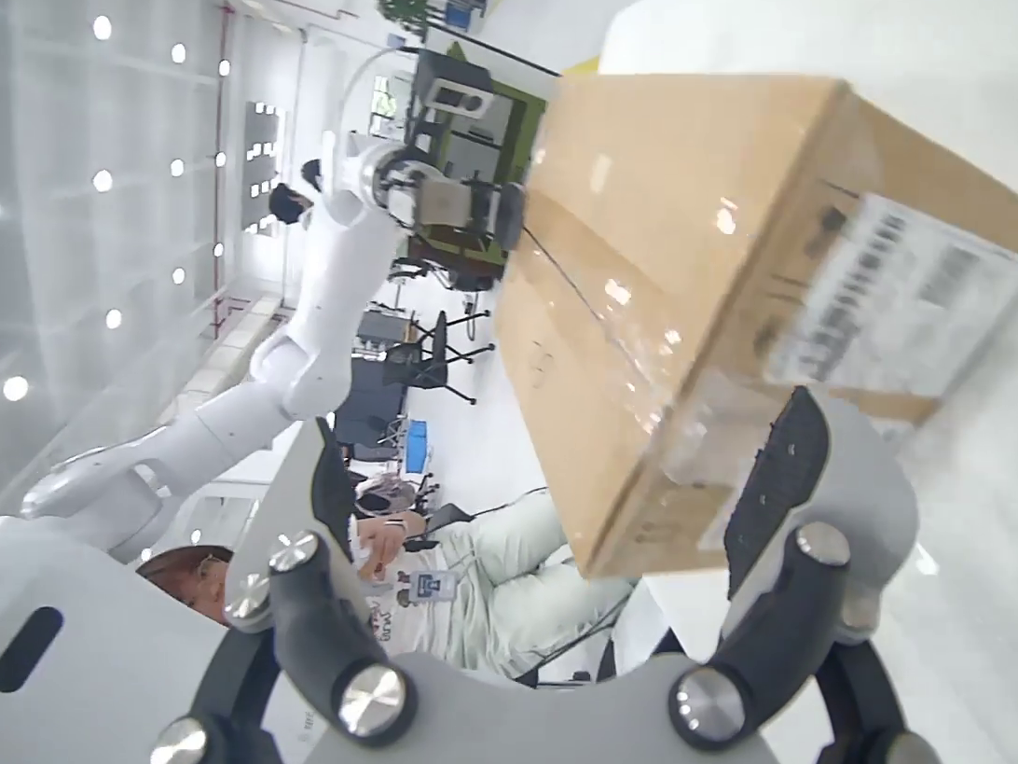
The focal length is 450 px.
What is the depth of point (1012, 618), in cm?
18.3
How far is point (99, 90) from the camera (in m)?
3.784
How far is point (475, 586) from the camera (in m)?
1.051
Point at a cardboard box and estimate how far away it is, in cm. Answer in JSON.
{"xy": [726, 240], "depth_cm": 15.8}
